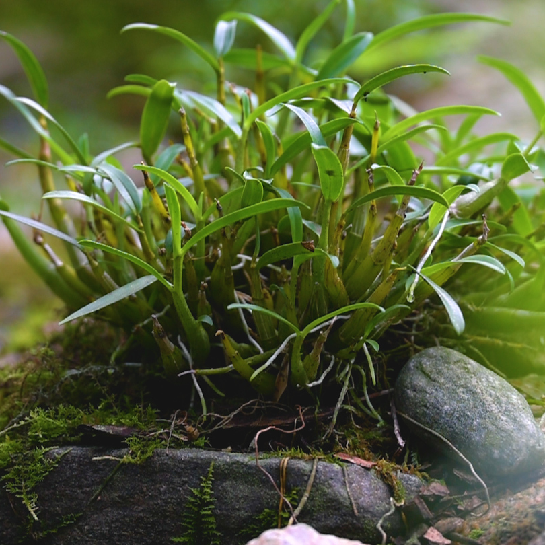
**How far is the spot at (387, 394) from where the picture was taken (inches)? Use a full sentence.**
The distance between the lens and the spot at (387, 394) is 18.2 inches.

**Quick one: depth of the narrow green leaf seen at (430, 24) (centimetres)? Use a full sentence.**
Looking through the camera, the narrow green leaf seen at (430, 24) is about 50.3 centimetres away.

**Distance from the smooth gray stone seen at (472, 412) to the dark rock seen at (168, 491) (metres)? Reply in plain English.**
Straight-line distance, the dark rock seen at (168, 491) to the smooth gray stone seen at (472, 412): 0.177 metres.

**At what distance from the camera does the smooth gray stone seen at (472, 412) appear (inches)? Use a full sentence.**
From where the picture was taken, the smooth gray stone seen at (472, 412) is about 16.4 inches away.

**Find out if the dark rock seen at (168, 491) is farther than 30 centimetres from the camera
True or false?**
True.

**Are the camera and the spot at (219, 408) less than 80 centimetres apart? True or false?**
True.

